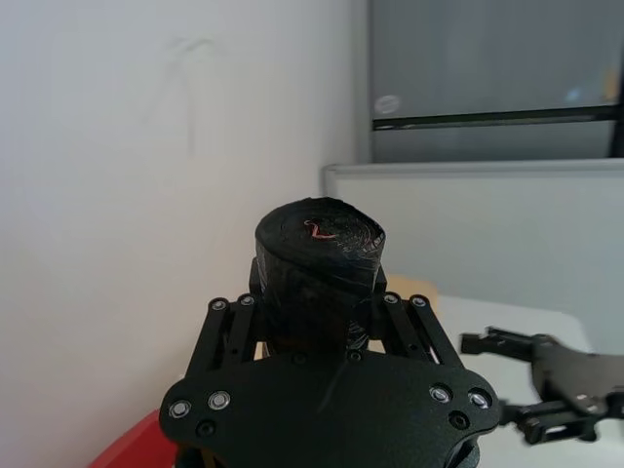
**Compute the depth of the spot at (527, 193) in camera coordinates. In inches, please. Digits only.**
31

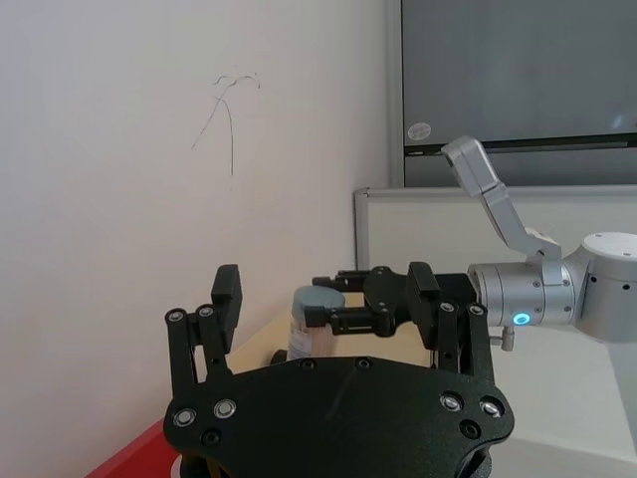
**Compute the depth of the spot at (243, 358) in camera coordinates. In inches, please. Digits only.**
21

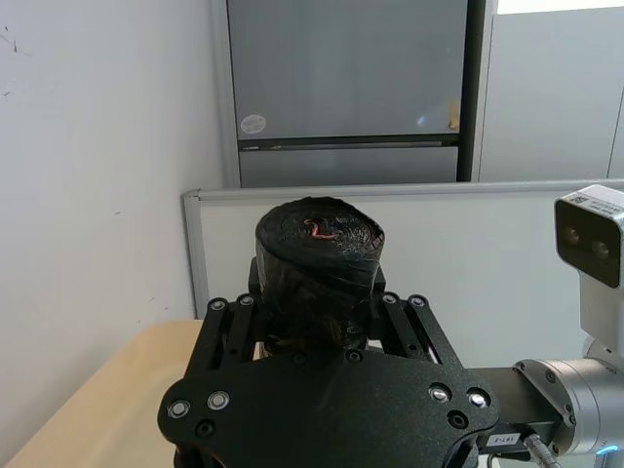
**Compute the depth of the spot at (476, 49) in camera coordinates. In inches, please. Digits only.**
37

